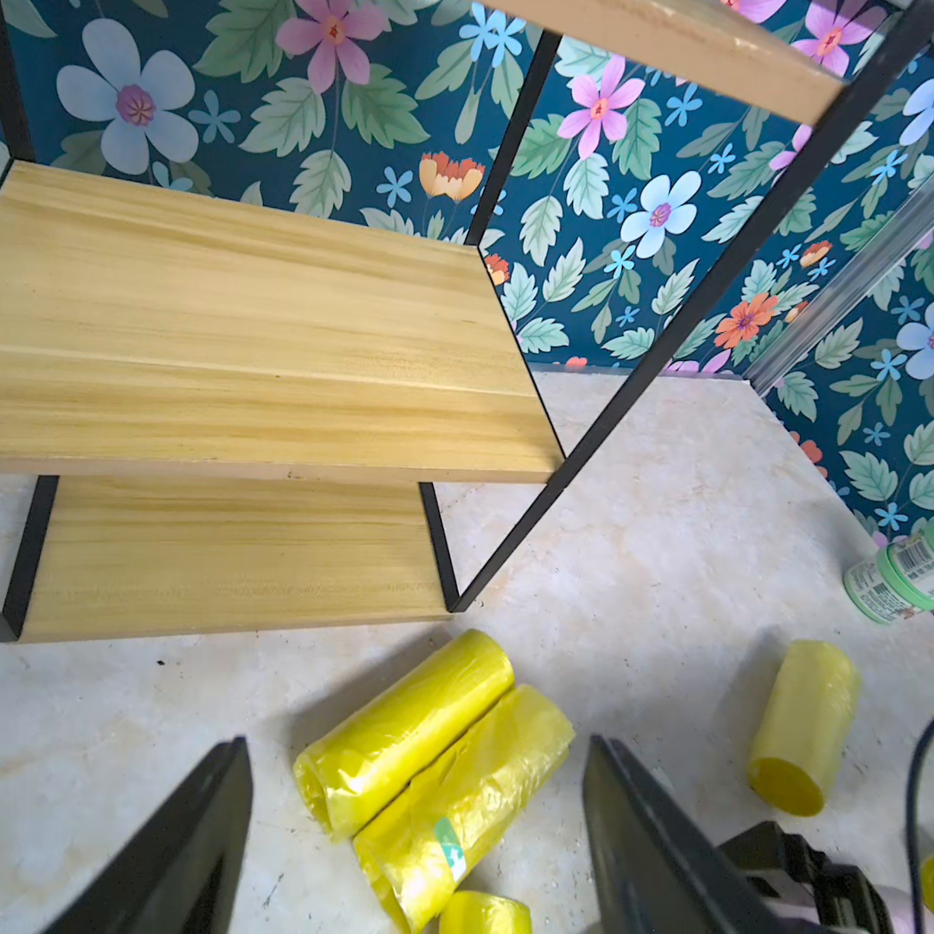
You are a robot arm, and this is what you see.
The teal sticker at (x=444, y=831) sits 22.4 cm from the gripper's fingertips.
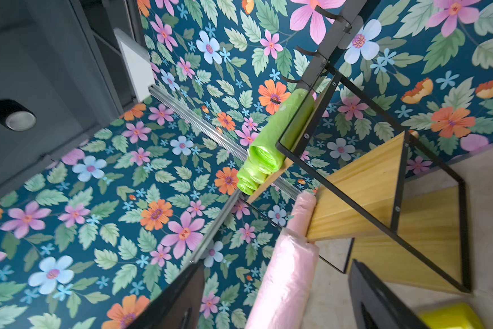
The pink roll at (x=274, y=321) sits 15.8 cm from the gripper's fingertips.
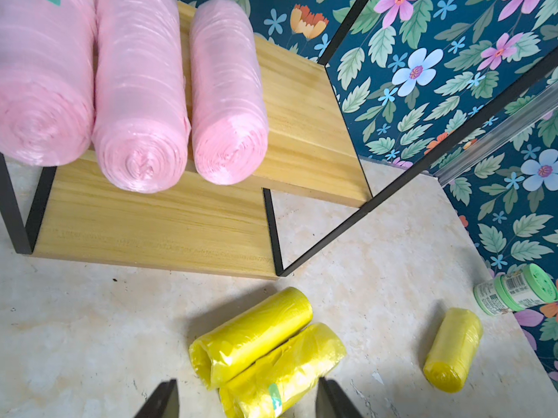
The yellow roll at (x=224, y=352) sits 18.8 cm from the gripper's fingertips.
